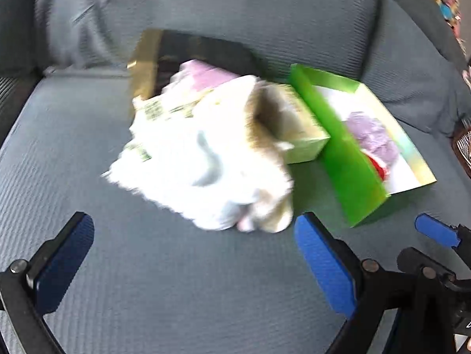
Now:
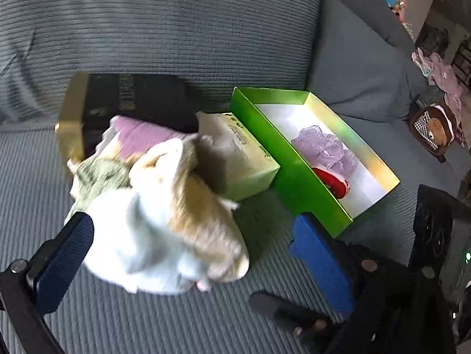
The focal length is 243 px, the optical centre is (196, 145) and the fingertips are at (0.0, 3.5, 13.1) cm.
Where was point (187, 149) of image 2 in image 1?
[257, 85]
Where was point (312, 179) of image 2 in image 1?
[357, 156]
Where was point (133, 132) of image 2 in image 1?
[206, 73]
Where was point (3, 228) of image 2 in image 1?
[56, 155]
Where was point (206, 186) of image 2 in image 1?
[266, 129]
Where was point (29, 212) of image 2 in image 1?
[85, 143]
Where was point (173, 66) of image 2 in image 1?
[239, 36]
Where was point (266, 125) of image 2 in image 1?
[320, 100]
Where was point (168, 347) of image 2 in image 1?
[199, 283]
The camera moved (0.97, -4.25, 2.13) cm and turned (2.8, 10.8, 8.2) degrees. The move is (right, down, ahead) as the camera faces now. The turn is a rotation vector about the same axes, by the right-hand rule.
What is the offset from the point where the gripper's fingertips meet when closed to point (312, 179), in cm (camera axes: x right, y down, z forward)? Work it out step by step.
Match in image 1: (357, 156)
Lens distortion: too large to triangulate
Depth ≈ 25.7 cm
Right of the camera ≈ 13.5 cm
Down from the camera ≈ 3.9 cm
Offset = (right, down, depth) - fingertips = (13.5, 3.9, 25.7) - (0.0, 3.5, 13.1) = (13.5, 0.4, 12.6) cm
If I closed now, would that point be between the fingertips? no
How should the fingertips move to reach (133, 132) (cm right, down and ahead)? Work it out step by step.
Match in image 1: (206, 73)
Lens distortion: small
Corrected for the turn = (206, 73) rotated by (-2.8, -10.8, -8.2) degrees = (151, 87)
Shift in y = 87 - 132 = -45 px
Pixels from centre = 87 - 145 = -58 px
Depth = (focal length * move down - pixels from centre * move ahead) / shift = (243 * (-4.25) - (-58) * 2.13) / (-45) = (-1032.75 - (-123.54)) / (-45) = -909.21 / (-45) = 20.2 cm
Right of the camera ≈ -5.4 cm
Down from the camera ≈ -1.1 cm
Offset = (right, down, depth) - fingertips = (-5.4, -1.1, 20.2) - (0.0, 3.5, 13.1) = (-5.4, -4.6, 7.1) cm
If I closed now, would that point be between the fingertips? no
